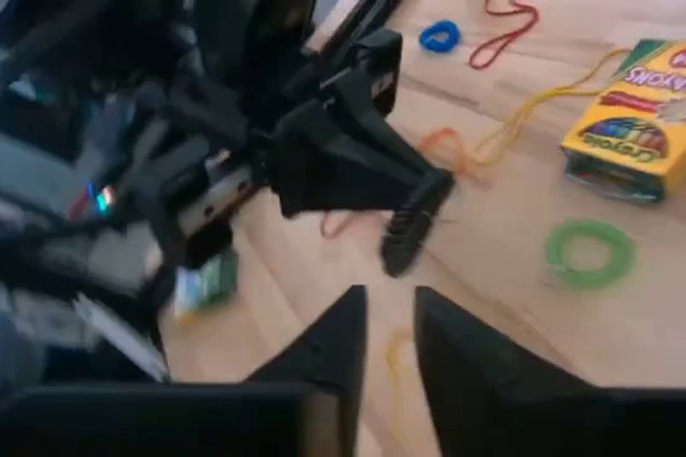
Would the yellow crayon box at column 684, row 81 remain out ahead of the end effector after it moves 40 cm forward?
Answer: No.
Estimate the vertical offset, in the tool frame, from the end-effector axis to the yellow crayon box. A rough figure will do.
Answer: 5 cm up.
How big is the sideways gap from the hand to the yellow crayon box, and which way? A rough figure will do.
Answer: 20 cm right.
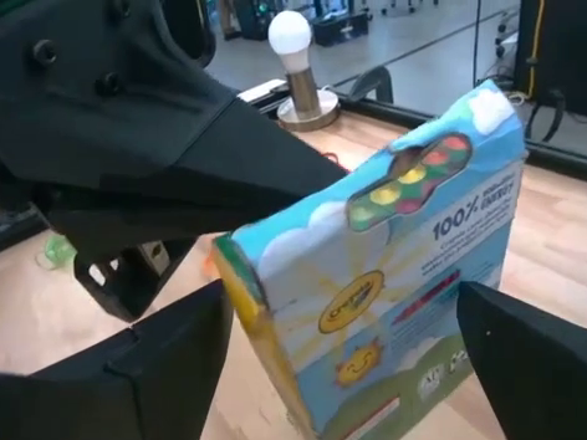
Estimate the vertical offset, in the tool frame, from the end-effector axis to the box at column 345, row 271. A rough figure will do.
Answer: 2 cm up.
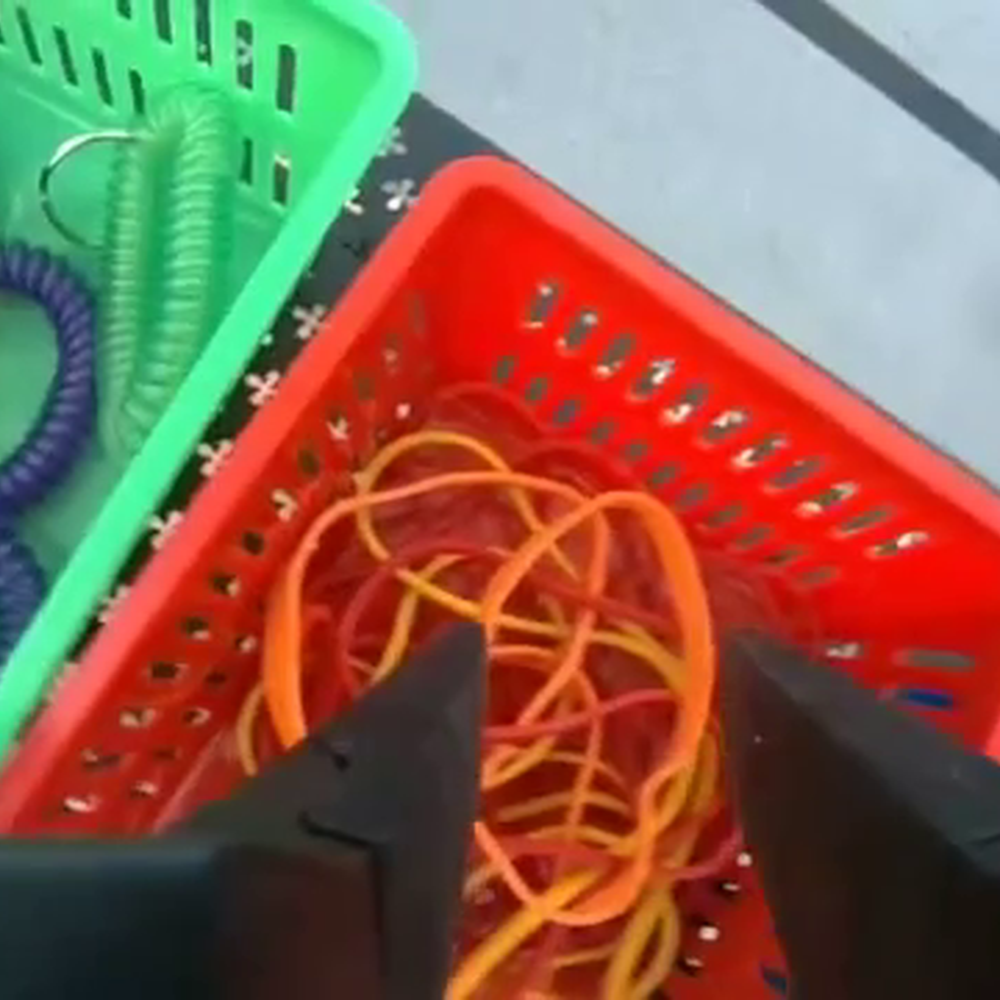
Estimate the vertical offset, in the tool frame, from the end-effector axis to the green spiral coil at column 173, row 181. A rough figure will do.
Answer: 5 cm up.
